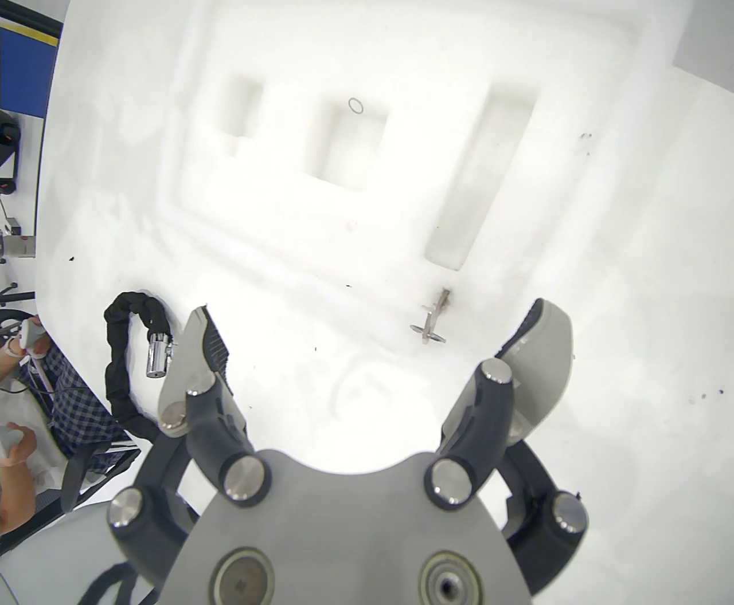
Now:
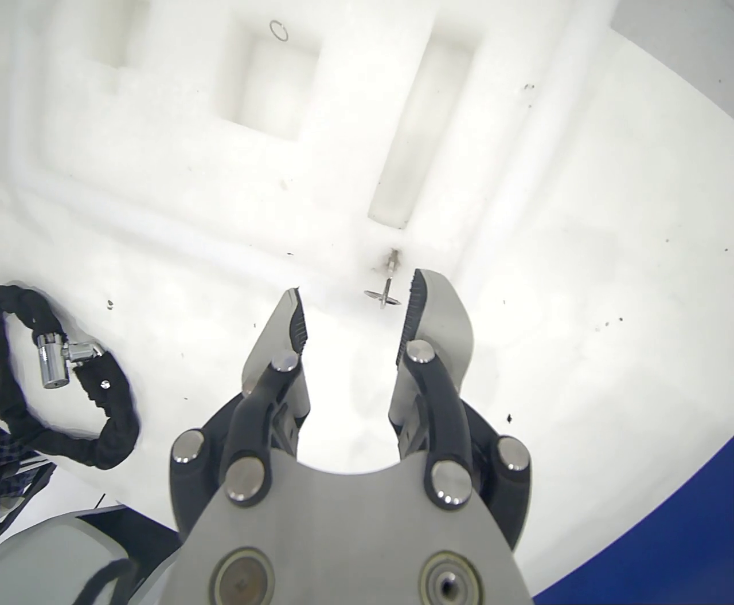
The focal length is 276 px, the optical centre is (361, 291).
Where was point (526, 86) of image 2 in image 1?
[582, 135]
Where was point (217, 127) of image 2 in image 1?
[303, 180]
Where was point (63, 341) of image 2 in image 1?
[169, 341]
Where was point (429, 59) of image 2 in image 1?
[484, 117]
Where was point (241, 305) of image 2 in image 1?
[307, 329]
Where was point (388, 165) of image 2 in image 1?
[443, 211]
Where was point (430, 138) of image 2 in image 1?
[484, 186]
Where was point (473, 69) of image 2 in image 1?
[527, 122]
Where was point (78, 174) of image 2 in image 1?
[201, 213]
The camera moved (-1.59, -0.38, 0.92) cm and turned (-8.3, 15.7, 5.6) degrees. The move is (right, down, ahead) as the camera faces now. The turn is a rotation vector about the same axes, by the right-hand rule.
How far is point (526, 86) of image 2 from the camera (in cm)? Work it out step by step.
In image 1: (582, 135)
Lens distortion: too large to triangulate
Depth by eye ≈ 12.0 cm
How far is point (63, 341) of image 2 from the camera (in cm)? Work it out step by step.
In image 1: (169, 341)
Lens distortion: too large to triangulate
Depth by eye ≈ 22.7 cm
